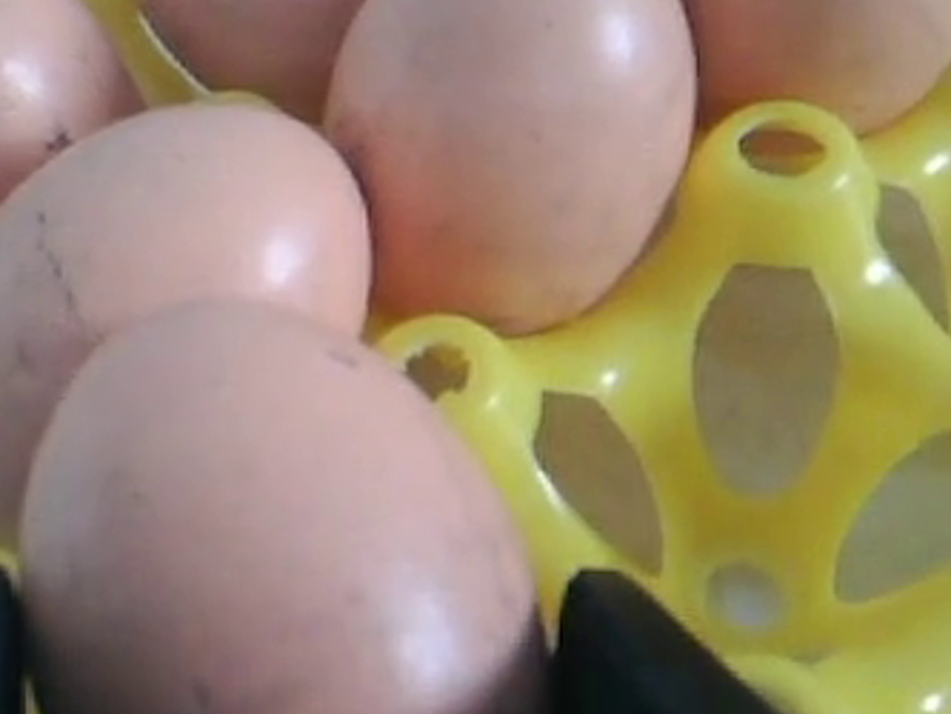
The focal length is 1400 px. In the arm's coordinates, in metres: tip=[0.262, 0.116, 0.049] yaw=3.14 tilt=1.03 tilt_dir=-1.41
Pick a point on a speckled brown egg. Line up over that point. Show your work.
Speckled brown egg: at (195, 201)
Where the gripper would land: (293, 662)
Gap right in the picture ~ -0.008 m
Gap up in the picture ~ 0.044 m
Picture right, in the arm's axes = (cos(yaw), sin(yaw)) = (cos(3.14), sin(3.14)) = (-1.000, 0.002)
Picture up, in the arm's axes = (-sin(yaw), cos(yaw)) = (-0.002, -1.000)
Move = gap right * picture right + gap up * picture up = -0.008 * (-1.000, 0.002) + 0.044 * (-0.002, -1.000) = (0.008, -0.044) m
Target = tip + move = (0.262, 0.116) + (0.008, -0.044) = (0.270, 0.072) m
Length of the move = sqrt(0.008**2 + (-0.044)**2) = 0.045 m
Already lined up (within 0.02 m)? 0.045 >= 0.02, so no
